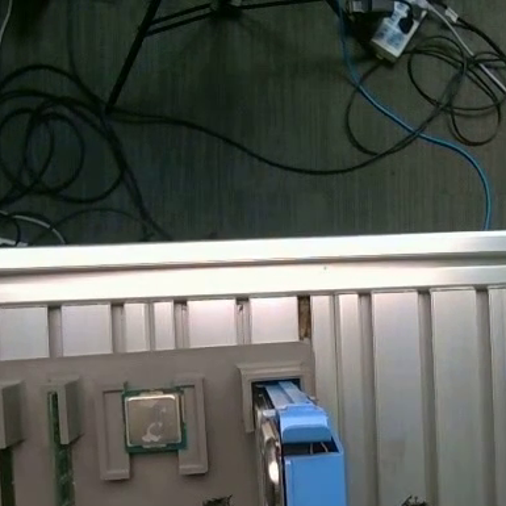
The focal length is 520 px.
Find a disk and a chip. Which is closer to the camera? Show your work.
Disk: at (308, 460), depth ~ 17.5 cm
Chip: at (153, 421), depth ~ 30.8 cm
Depths: 17.5 < 30.8
Answer: disk
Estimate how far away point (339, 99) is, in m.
1.184
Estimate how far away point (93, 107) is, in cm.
115.3
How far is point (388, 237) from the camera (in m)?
0.338
